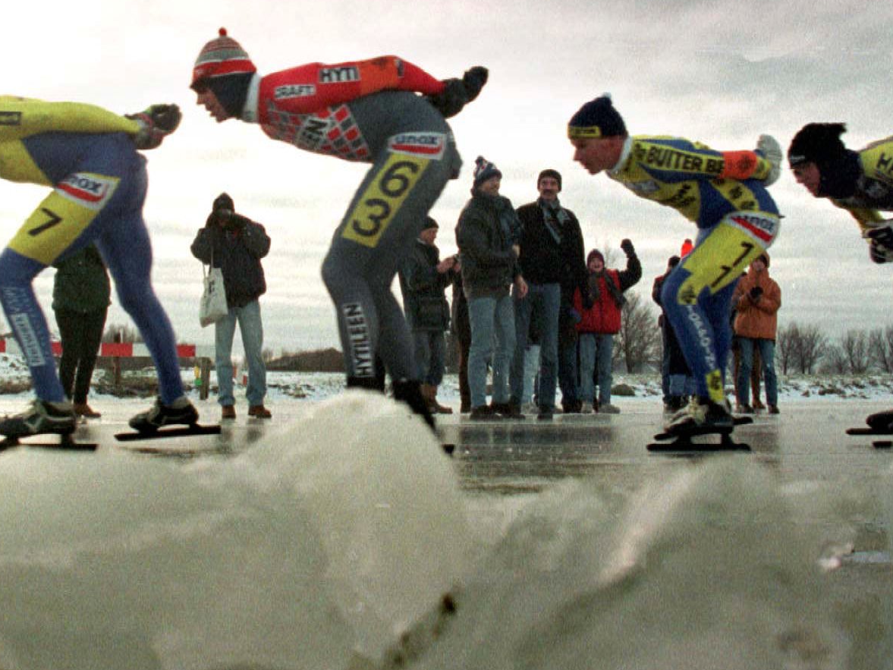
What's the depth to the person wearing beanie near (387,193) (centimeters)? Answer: 465 centimeters
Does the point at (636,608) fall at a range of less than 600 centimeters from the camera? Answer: yes
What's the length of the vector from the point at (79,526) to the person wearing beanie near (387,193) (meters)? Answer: 1.99 meters
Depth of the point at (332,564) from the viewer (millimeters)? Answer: 2818 millimeters
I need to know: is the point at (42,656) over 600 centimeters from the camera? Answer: no
